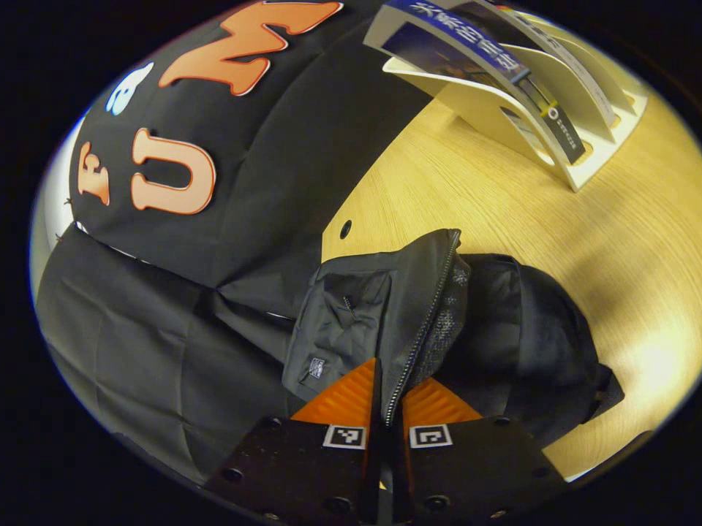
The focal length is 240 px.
### Find the depth of point column 337, row 153. Roughly is fine. Reply in plain English.
Roughly 58 centimetres.

### the depth at the wooden table at column 497, row 212? Roughly is fine. Reply in plain English.
Looks like 24 centimetres.

### At what distance from the camera does point column 515, row 318 appear? Roughly is fine. Reply in plain English.
Its depth is about 16 centimetres.

